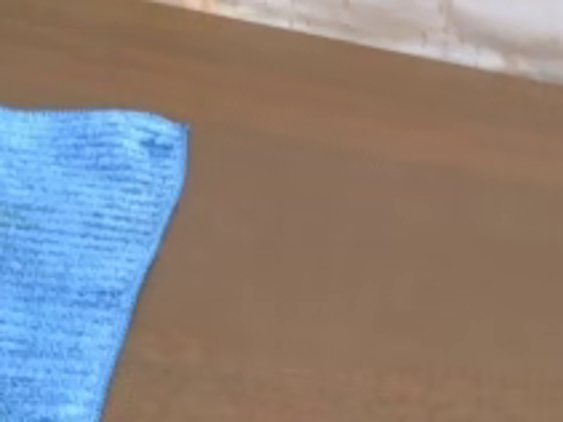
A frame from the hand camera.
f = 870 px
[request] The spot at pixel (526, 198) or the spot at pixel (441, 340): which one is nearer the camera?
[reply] The spot at pixel (441, 340).
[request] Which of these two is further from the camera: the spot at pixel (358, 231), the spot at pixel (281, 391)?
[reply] The spot at pixel (358, 231).
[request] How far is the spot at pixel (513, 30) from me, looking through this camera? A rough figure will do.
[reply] Roughly 60 cm.
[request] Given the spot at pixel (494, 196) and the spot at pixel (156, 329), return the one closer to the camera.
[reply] The spot at pixel (156, 329).
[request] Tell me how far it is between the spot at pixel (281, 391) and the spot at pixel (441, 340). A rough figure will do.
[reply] Roughly 8 cm.
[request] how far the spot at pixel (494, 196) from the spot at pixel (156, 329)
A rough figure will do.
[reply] Roughly 21 cm.
